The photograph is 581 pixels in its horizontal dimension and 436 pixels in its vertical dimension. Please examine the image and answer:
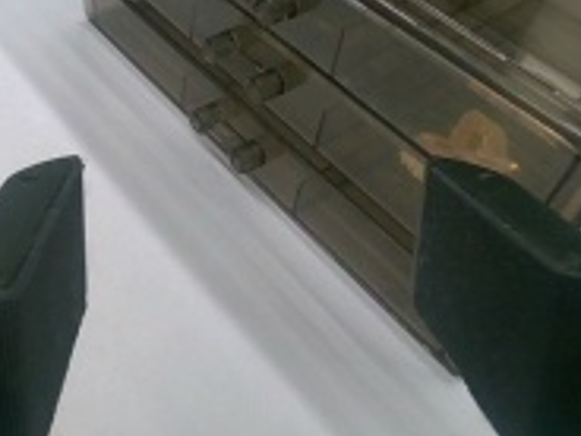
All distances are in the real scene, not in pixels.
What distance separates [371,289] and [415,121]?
0.07 m

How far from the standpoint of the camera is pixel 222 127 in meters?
0.27

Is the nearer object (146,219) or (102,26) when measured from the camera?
(146,219)

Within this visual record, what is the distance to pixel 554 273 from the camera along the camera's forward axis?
0.248 feet

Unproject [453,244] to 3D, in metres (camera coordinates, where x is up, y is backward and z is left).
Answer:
(-0.003, -0.094, -0.020)

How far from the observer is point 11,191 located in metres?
0.09

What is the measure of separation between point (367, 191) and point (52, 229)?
15.9cm

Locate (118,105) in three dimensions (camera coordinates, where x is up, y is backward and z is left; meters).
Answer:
(0.049, -0.292, 0.076)

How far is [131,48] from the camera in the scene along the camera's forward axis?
304 mm

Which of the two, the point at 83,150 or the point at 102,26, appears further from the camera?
the point at 102,26

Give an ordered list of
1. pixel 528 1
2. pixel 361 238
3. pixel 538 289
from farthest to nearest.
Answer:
pixel 528 1 > pixel 361 238 > pixel 538 289

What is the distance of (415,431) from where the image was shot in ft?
0.74

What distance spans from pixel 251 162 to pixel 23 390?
196 millimetres

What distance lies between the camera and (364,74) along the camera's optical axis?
0.20 m

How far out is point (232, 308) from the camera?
9.45 inches

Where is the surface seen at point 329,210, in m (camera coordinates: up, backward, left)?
(0.003, -0.247, -0.013)

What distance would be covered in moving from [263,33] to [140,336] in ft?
0.36

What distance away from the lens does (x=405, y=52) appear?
0.622 feet

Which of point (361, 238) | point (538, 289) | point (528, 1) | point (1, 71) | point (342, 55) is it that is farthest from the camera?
point (1, 71)

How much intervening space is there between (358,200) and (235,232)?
52 millimetres

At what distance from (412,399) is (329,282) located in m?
0.05

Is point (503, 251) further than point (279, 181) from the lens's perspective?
No

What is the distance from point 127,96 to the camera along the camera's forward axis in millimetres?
296
